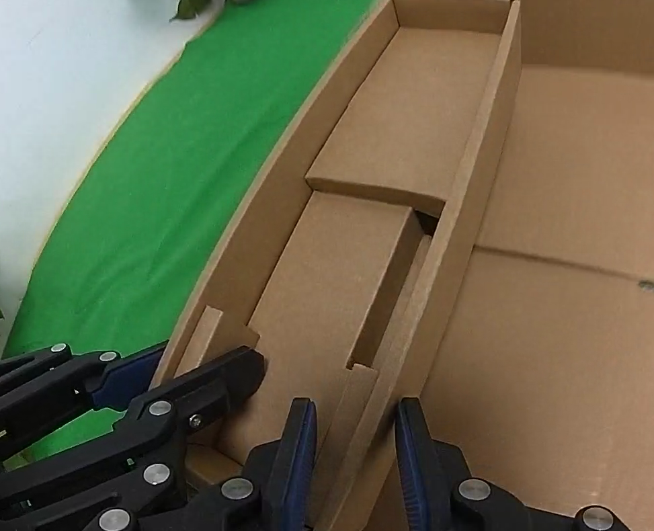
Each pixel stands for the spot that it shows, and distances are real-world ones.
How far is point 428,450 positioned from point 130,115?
34.17 inches

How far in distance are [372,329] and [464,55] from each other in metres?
0.166

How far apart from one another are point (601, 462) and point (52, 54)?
3.125 feet

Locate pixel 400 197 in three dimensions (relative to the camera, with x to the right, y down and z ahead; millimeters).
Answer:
(33, -31, 181)

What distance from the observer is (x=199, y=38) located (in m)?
0.809

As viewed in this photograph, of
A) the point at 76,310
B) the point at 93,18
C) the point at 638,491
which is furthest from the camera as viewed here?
the point at 93,18

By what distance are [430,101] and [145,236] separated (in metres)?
0.385

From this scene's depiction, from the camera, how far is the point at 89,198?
2.079 feet

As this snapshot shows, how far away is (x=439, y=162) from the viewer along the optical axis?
0.178 meters

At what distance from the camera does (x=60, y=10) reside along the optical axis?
1.873 ft

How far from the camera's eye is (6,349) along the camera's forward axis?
1.905ft

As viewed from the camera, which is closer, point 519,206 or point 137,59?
point 519,206

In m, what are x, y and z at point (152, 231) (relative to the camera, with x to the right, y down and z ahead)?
(-0.210, -0.043, 0.462)

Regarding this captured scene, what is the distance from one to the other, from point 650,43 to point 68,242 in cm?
79.6

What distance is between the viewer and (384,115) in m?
0.206

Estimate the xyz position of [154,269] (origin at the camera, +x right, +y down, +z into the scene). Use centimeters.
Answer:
(-18.8, 0.3, 42.1)

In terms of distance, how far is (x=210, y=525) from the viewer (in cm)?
6.2

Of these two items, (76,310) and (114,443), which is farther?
(76,310)

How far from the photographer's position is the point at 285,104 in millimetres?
456

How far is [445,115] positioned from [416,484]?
17.2cm

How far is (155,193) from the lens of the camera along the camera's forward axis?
1.654 ft

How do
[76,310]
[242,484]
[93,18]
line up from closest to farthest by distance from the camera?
1. [242,484]
2. [76,310]
3. [93,18]
